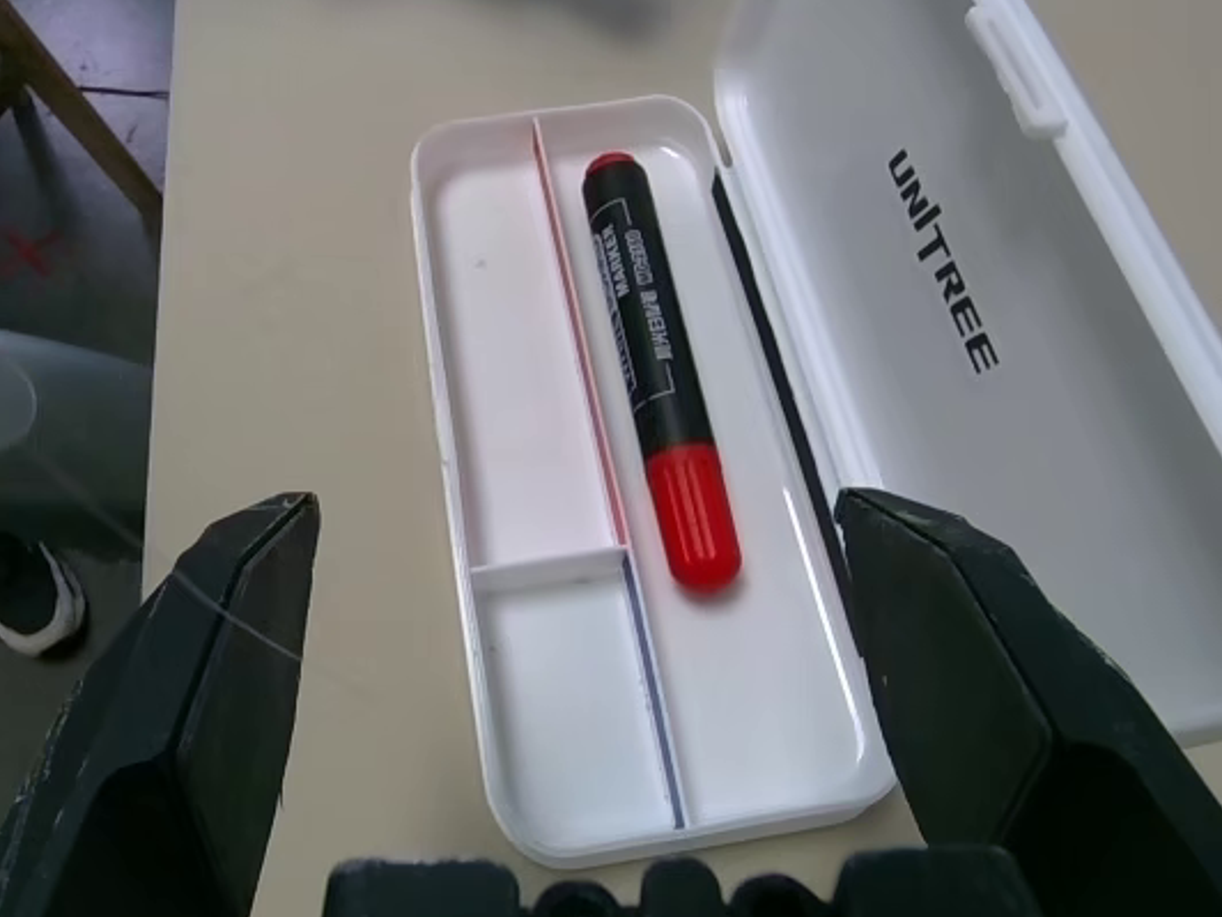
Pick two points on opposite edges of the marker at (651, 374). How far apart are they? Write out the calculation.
Physical size ≈ 1.6 cm
Edge pixels: (626, 381), (693, 365)
Size in pixels = √((693 − 626)² + (381 − 365)²) = 69 px
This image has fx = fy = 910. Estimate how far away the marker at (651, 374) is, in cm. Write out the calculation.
Distance from the camera = focal length × physical size ÷ size in pixels = 910 × 1.6 ÷ 69 = 21.1 cm
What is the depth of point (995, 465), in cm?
16.3
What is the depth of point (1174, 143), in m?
0.259
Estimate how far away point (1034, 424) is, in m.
0.152
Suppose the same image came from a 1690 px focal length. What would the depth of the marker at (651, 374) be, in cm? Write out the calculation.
Distance from the camera = focal length × physical size ÷ size in pixels = 1690 × 1.6 ÷ 69 = 39.2 cm
